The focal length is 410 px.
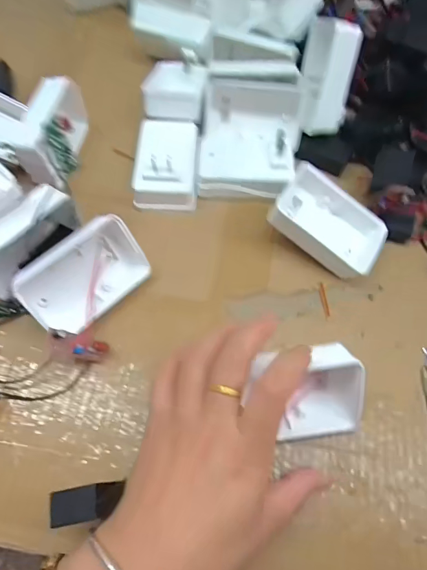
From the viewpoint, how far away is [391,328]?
0.320 meters

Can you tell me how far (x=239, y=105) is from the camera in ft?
1.296

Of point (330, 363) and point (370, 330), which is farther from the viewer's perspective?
point (370, 330)

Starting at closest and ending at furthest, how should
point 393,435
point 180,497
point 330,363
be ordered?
1. point 180,497
2. point 330,363
3. point 393,435

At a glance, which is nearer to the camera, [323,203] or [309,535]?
[309,535]

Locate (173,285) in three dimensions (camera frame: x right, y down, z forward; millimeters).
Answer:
(-33, 0, 334)

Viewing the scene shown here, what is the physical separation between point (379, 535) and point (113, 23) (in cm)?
55.9

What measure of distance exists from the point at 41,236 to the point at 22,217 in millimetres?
30

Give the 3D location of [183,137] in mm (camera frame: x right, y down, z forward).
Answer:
(-28, -135, 376)

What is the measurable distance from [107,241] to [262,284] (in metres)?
0.130

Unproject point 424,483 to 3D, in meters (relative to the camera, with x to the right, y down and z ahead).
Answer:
(0.138, 0.129, 0.267)

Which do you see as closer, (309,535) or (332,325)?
(309,535)

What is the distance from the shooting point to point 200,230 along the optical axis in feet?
1.183

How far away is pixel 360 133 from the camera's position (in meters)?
0.405

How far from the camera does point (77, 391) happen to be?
290 mm

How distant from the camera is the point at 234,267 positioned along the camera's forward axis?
1.127 ft

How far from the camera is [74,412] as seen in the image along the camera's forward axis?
0.929 feet

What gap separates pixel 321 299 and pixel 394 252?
0.082 metres

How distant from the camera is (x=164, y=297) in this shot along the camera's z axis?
32.8cm

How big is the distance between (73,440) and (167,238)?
0.175 metres

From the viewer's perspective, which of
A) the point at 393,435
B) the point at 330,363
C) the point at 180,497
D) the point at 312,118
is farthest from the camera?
the point at 312,118

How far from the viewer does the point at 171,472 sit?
203 millimetres

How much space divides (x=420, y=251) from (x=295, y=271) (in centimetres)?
11.3
